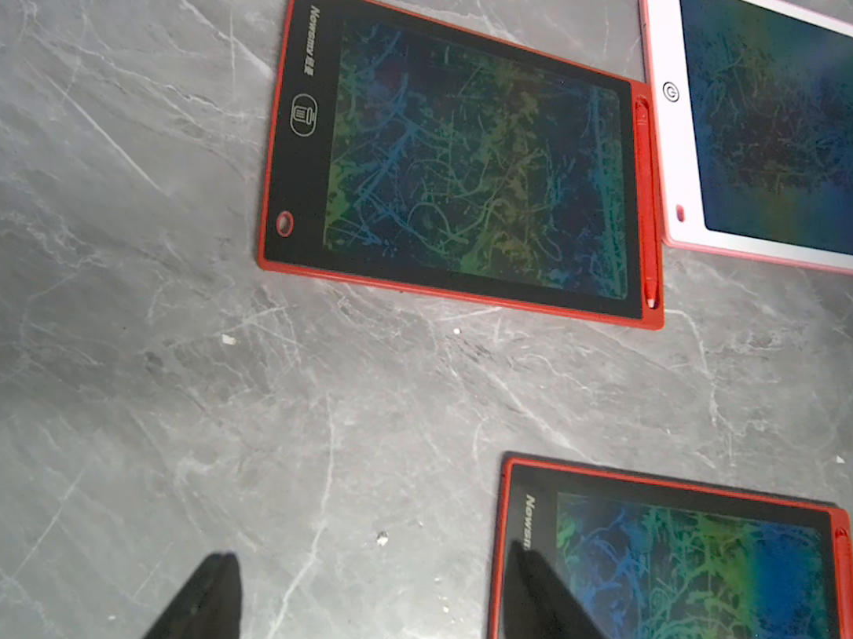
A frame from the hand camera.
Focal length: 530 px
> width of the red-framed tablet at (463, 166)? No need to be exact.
approximately 0.14 meters
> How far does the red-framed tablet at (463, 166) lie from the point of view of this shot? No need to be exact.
approximately 0.28 meters
